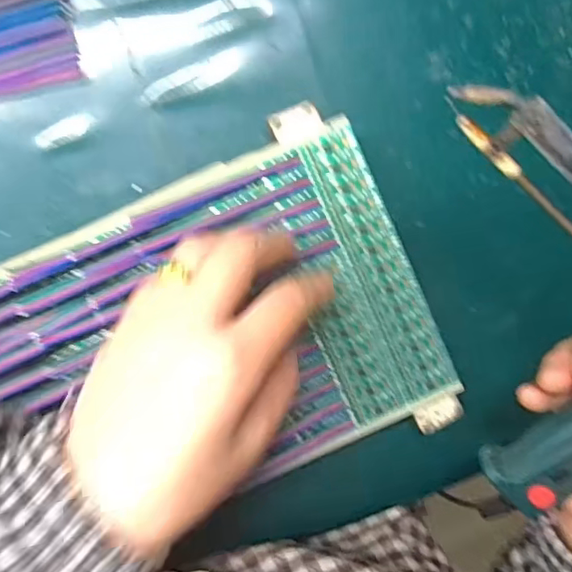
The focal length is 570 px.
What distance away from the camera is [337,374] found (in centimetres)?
32.1

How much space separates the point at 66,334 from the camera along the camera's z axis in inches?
11.56

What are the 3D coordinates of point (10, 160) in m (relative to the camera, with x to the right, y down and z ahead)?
(-0.150, -0.070, 0.309)

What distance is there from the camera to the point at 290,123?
310 millimetres

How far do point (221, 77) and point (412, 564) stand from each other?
288 millimetres

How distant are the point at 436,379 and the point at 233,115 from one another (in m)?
0.190

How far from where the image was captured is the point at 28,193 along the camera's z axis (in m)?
0.313

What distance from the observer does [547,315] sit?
13.62 inches

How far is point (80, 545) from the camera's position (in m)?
0.206

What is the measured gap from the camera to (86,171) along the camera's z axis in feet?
1.043

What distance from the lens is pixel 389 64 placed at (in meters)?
0.327

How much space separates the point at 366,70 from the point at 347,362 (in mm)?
170

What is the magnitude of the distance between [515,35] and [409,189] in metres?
0.112

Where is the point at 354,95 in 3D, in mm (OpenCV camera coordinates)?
(41, -114, 329)

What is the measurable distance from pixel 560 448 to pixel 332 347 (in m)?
0.121

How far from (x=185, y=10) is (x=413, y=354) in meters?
0.233

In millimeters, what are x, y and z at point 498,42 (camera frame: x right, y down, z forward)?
(129, -148, 332)

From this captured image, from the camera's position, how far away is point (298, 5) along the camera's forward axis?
12.55 inches
